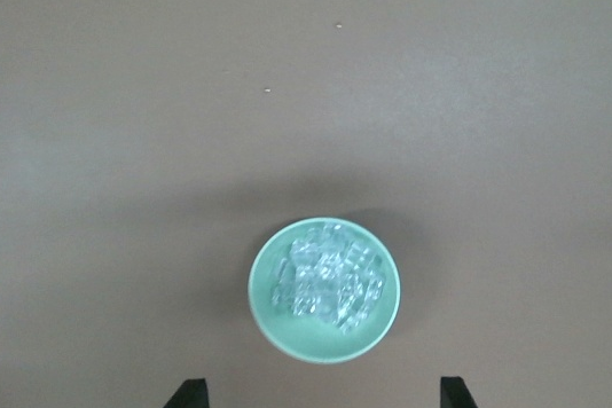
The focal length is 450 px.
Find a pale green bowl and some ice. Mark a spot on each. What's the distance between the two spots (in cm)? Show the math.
Pale green bowl: pixel (311, 340), depth ≈ 42.6 cm
Ice: pixel (331, 281), depth ≈ 42.3 cm
Difference across the image ≈ 6.1 cm
Depth difference = 42.6 − 42.3 = 0.3 cm
Total distance = √(difference across the image² + depth difference²) = √(6.1² + 0.3²) = 6.1 cm
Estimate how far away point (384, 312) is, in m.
0.411
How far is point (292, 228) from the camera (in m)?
0.393
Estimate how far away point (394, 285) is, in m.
0.402
